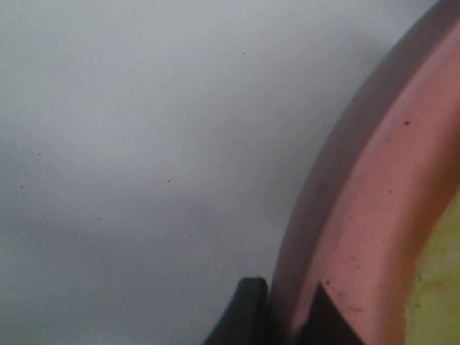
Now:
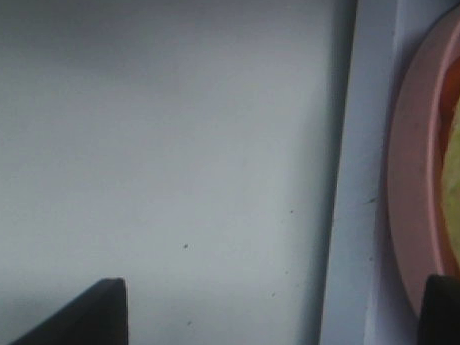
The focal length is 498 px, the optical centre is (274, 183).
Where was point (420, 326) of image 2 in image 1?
on the gripper
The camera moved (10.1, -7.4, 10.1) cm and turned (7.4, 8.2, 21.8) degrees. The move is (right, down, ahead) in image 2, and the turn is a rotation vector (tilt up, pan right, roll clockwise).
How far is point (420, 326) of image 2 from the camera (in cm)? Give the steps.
In image 1: it moves with the camera, so can't triangulate
Estimated depth ≈ 12.3 cm
